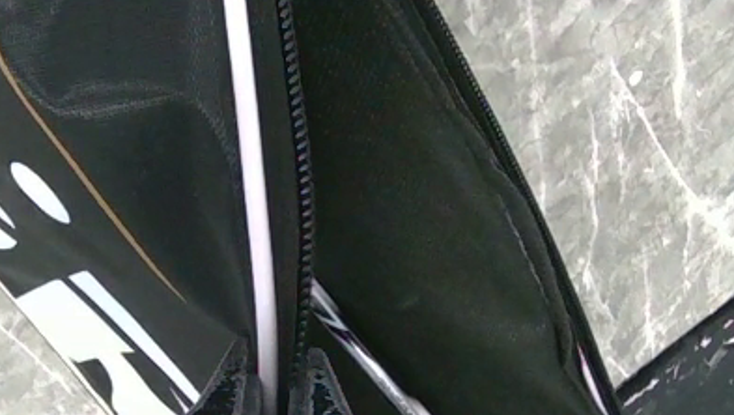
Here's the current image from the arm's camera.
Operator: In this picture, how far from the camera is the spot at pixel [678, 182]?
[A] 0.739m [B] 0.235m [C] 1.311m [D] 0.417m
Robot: [D]
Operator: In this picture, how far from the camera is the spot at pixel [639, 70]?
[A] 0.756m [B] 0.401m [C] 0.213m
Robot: [B]
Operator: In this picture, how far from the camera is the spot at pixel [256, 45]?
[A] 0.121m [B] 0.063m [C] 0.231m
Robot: [A]
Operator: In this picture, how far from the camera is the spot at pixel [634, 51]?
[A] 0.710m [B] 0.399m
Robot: [B]
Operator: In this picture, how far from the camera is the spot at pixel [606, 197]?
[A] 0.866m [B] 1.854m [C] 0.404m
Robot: [C]
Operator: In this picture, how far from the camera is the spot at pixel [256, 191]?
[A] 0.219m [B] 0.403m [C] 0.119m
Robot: [C]
